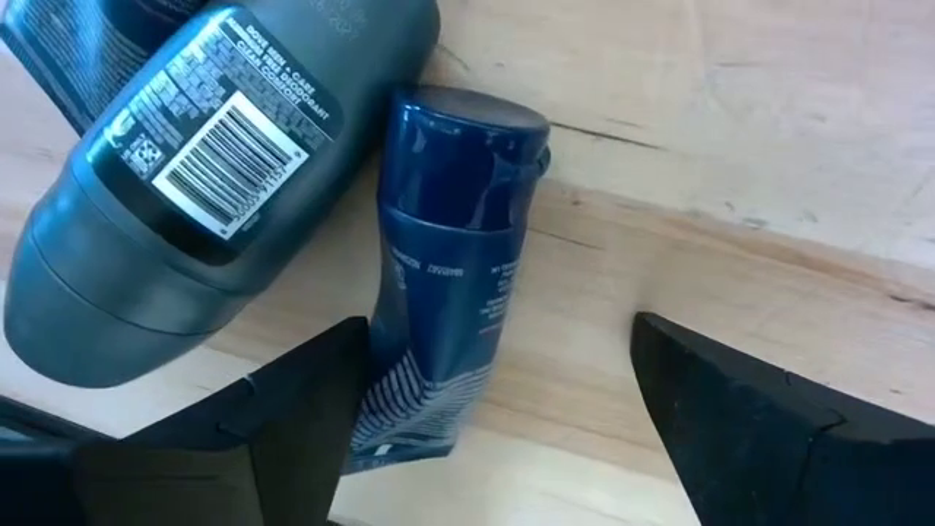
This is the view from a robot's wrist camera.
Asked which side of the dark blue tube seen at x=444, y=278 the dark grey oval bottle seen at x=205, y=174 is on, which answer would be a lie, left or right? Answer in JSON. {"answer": "right"}
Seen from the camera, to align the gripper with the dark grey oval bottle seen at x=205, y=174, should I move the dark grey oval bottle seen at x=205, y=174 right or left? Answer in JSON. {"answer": "right"}
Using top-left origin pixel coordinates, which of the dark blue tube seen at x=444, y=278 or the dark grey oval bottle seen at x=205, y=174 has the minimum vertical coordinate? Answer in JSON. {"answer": "the dark grey oval bottle"}
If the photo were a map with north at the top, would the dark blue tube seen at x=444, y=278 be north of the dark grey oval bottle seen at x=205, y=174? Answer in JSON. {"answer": "no"}
